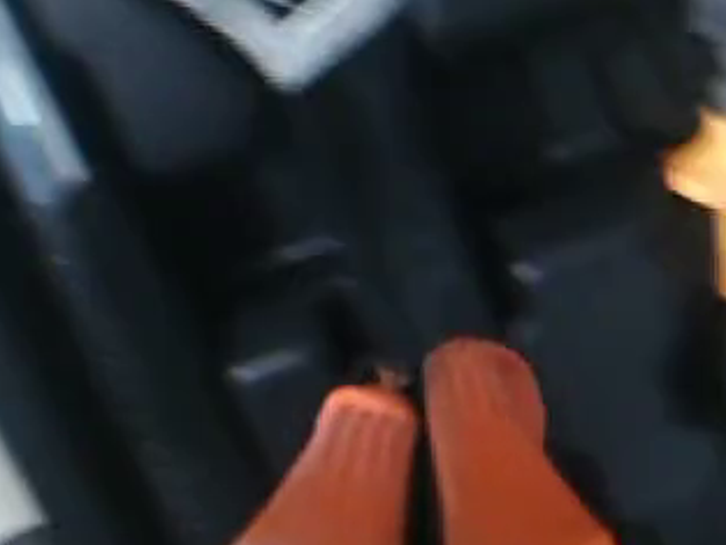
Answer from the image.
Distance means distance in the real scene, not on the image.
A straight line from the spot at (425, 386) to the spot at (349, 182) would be 3.8 centimetres long.
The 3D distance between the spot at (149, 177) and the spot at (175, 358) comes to 2.4 centimetres.
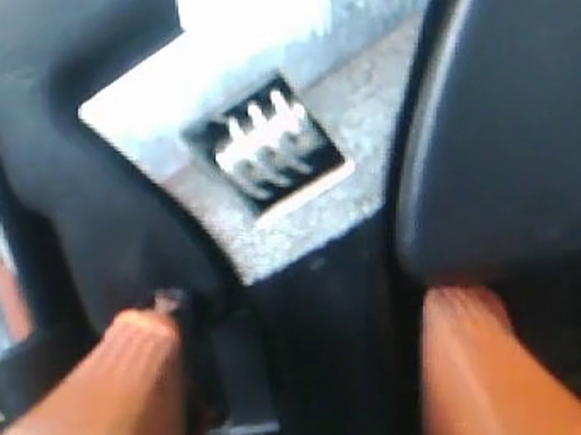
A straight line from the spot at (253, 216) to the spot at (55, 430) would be 3.4 centimetres long.
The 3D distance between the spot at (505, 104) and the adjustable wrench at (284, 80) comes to 2.5 centimetres.
